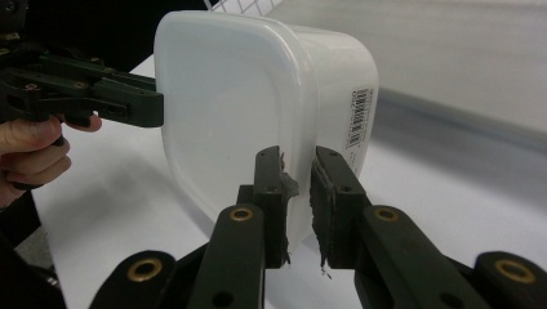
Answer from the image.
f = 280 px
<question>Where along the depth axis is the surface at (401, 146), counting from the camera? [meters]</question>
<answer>About 0.214 meters from the camera.</answer>
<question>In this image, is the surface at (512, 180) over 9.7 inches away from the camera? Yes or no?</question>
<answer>No.</answer>
